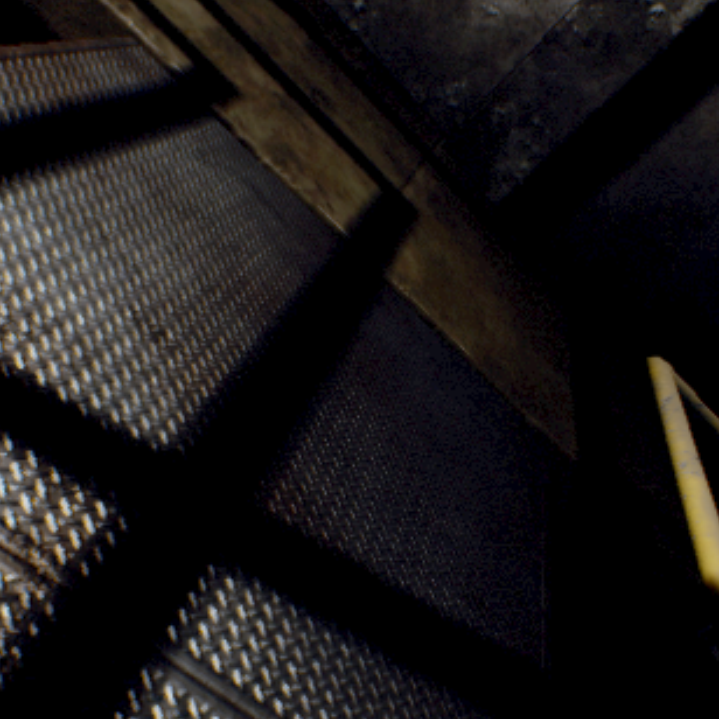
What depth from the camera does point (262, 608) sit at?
722 millimetres

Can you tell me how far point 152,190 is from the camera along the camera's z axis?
3.60ft

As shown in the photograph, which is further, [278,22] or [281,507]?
[278,22]

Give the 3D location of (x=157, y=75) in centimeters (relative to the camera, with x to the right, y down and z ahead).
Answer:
(-32, -46, 135)

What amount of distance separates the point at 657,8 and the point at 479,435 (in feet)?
5.17

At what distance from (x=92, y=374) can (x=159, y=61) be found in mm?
794

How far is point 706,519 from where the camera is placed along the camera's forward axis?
0.92 metres

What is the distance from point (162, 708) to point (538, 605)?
640mm

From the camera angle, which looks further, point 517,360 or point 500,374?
point 517,360

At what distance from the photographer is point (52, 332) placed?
789 mm

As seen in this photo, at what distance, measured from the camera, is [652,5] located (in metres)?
2.16

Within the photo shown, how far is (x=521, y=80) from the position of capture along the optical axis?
91.9 inches

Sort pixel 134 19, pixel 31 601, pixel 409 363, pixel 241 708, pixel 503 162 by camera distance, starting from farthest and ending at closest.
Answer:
pixel 503 162 → pixel 134 19 → pixel 409 363 → pixel 241 708 → pixel 31 601

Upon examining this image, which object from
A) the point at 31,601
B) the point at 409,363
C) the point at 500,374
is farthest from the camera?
the point at 500,374

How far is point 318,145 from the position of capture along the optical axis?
164cm

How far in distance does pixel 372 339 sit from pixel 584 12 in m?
1.51

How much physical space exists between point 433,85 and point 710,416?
166 centimetres

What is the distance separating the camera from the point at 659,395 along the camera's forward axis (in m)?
1.26

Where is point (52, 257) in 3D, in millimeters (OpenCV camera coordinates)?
(-317, -103, 864)

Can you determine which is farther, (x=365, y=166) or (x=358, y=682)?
(x=365, y=166)

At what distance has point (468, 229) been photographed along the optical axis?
2.07 m

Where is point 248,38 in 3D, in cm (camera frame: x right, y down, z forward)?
(-23, -70, 177)

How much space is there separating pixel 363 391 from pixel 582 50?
163 centimetres
